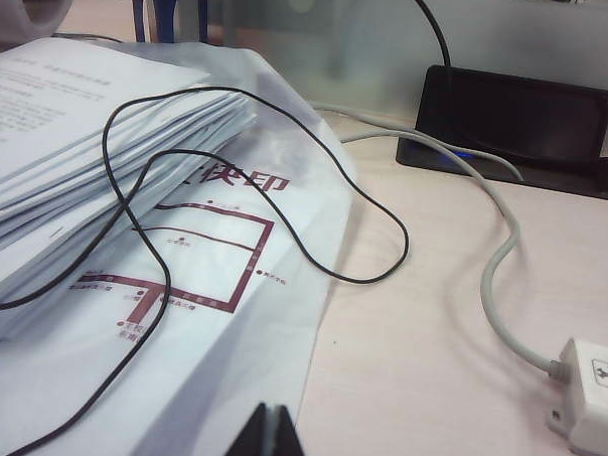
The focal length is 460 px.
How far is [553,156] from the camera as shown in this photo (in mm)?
548

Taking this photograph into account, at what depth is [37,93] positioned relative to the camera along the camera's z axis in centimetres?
37.3

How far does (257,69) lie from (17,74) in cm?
21.5

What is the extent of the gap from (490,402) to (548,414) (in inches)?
1.20

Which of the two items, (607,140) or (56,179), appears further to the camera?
(607,140)

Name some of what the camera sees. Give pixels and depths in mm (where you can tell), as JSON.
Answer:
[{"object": "cable", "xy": [486, 285]}, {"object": "black desk box", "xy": [514, 123], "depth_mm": 554}, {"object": "thin black wire", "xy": [287, 188]}]

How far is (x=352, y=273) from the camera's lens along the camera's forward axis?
1.129 ft

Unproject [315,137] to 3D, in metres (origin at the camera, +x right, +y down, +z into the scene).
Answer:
(0.010, -0.081, 0.410)

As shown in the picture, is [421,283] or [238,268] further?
[421,283]

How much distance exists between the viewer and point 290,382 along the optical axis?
0.258m

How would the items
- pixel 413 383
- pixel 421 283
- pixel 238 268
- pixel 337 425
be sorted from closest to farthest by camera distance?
pixel 337 425, pixel 413 383, pixel 238 268, pixel 421 283

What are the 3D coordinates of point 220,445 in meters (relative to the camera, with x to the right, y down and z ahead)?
(-0.040, 0.105, 0.222)

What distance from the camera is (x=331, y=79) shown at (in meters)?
0.628

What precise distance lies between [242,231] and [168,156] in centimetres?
7.8

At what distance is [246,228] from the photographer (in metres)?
0.334

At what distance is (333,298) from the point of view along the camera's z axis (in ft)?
1.050

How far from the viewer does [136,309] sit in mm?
260

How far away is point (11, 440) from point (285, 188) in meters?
0.247
